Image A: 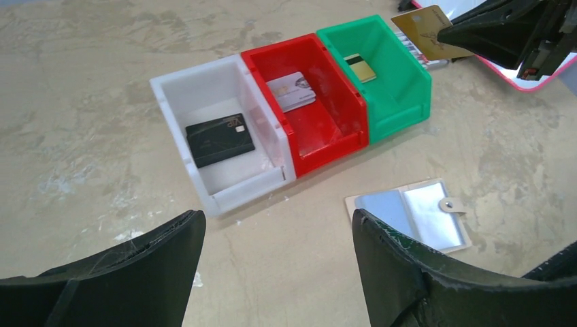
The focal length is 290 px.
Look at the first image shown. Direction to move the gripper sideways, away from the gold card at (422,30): left.
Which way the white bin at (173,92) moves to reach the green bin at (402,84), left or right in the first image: right.
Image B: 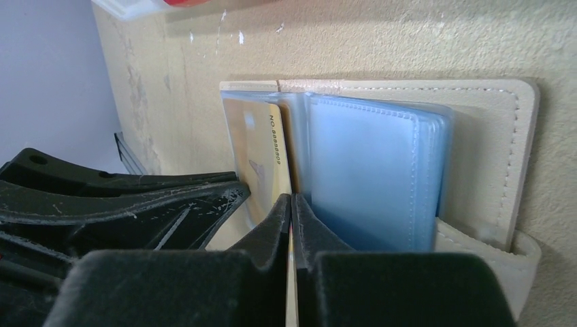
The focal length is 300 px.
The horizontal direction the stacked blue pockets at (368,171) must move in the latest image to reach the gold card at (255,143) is left.
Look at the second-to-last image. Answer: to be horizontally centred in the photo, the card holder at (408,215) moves left.
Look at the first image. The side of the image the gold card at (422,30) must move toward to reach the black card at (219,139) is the left.
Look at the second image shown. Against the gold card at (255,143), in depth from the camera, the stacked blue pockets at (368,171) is closer.
